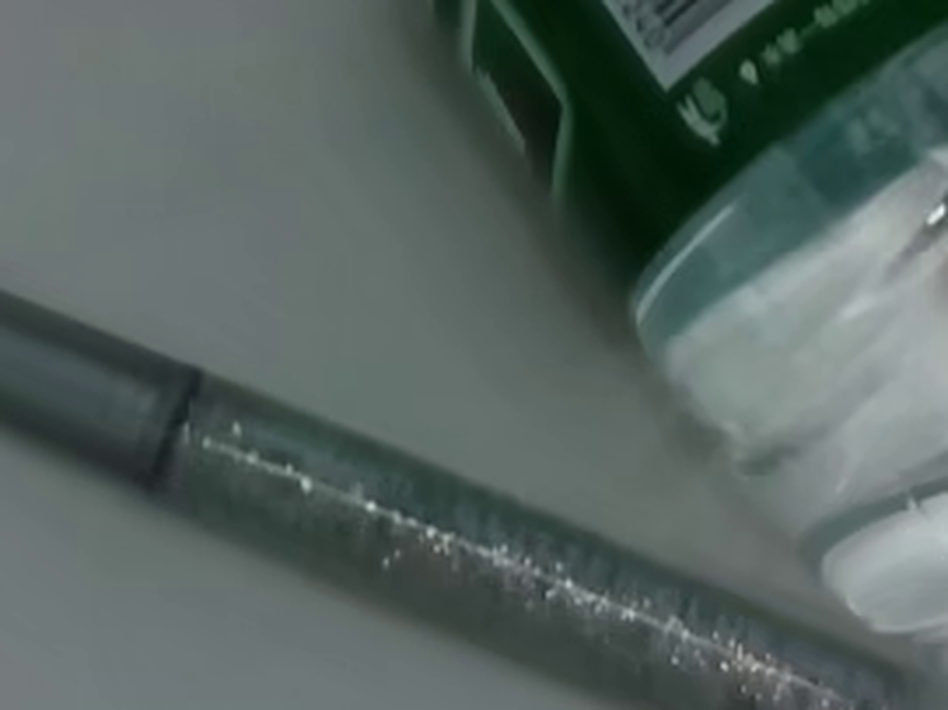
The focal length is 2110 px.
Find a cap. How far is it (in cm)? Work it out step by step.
Pixel: (15, 365)
Edge pixels: (10, 427), (55, 316)
Size in pixels = sqrt((55 - 10)^2 + (427 - 316)^2) = 120 px
Actual size: about 1.2 cm
Distance from the camera = focal length * actual size / size in pixels = 2110 * 1.2 / 120 = 21.1 cm
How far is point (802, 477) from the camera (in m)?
0.193
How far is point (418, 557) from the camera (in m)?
0.212
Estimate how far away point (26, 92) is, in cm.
23.5
